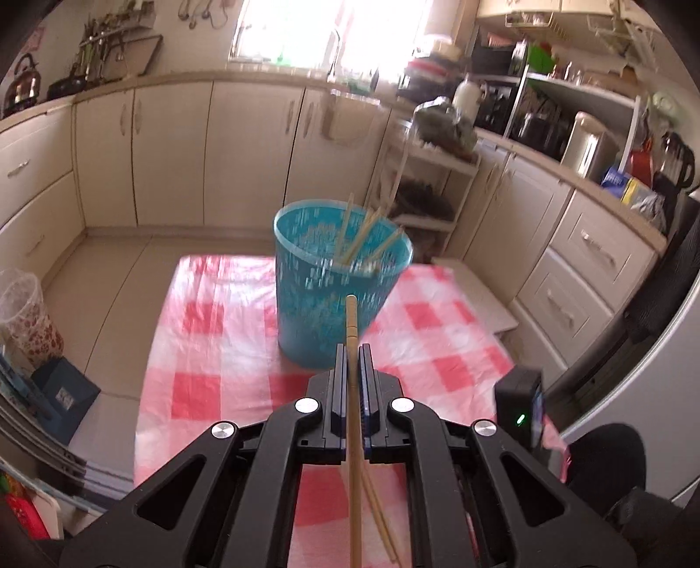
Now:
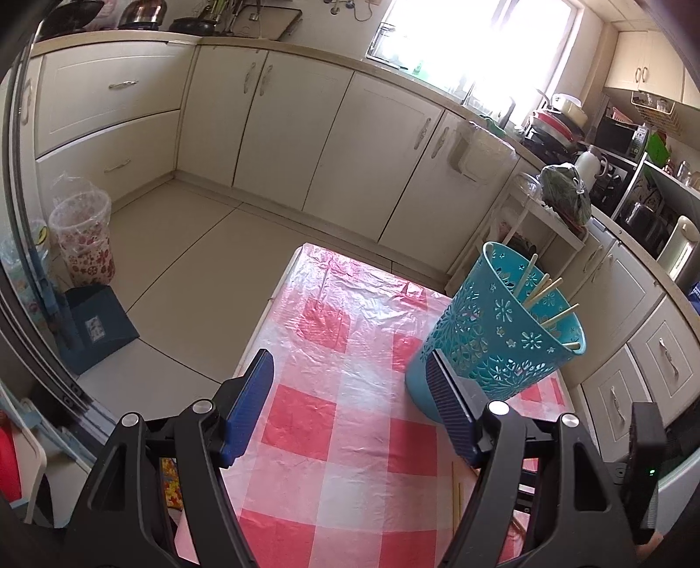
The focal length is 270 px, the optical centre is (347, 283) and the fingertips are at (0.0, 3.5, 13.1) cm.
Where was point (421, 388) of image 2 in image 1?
[289, 345]
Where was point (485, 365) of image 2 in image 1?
[318, 312]
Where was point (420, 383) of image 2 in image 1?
[286, 342]
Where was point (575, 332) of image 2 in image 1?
[405, 254]
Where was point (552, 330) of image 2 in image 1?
[378, 261]
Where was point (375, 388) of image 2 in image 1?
[251, 356]
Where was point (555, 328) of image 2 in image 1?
[384, 257]
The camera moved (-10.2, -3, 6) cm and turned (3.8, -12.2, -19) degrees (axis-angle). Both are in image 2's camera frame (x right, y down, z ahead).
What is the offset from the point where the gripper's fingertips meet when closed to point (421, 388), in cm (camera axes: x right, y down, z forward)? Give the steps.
Same point in image 1: (289, 345)
Lens distortion: too large to triangulate
Depth ≈ 24.5 cm
Right of the camera ≈ 7.3 cm
Down from the camera ≈ 10.4 cm
Offset = (right, down, depth) − fingertips = (7.3, 10.4, 24.5) − (0.0, 3.5, 13.1) = (7.3, 6.9, 11.4) cm
Would the fingertips close on that exact spot? no
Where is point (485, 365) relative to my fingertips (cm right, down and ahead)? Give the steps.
Same point in image 1: (318, 312)
Lens distortion: too large to triangulate
Depth ≈ 18.2 cm
Right of the camera ≈ 10.7 cm
Down from the camera ≈ 6.3 cm
Offset = (right, down, depth) − fingertips = (10.7, 6.3, 18.2) − (0.0, 3.5, 13.1) = (10.7, 2.8, 5.1) cm
Would the fingertips close on that exact spot? no
